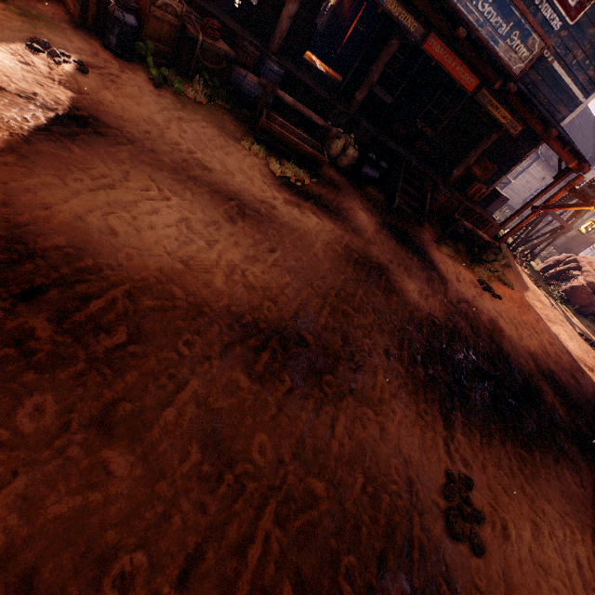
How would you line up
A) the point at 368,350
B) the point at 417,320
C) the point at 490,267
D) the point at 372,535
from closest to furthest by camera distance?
the point at 372,535, the point at 368,350, the point at 417,320, the point at 490,267

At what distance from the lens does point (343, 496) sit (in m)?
2.32

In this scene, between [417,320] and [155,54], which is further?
[155,54]

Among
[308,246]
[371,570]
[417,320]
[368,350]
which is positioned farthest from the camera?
[417,320]

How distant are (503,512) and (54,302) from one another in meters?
4.61

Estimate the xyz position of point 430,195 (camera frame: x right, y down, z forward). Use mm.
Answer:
(4131, -3152, 9211)

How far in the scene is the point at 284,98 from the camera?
596 cm

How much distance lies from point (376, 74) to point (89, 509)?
9.56 m

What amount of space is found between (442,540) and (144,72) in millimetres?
7639

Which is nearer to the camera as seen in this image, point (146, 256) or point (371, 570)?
point (371, 570)

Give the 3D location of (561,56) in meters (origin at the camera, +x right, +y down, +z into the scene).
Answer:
(7.90, -7.20, 8.88)

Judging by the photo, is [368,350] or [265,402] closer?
[265,402]

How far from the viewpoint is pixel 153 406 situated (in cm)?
201

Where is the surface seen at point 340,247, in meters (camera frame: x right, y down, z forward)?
(0.73, -0.85, 5.05)

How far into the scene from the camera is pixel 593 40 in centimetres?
864

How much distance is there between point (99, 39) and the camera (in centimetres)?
505

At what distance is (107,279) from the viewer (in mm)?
2398

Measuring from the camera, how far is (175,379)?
2189 millimetres

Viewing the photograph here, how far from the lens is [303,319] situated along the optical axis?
3.39 m

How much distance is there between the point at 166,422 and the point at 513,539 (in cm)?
358

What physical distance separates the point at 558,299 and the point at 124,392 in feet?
57.8

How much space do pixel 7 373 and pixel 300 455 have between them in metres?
1.98

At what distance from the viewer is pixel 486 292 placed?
8.19 metres
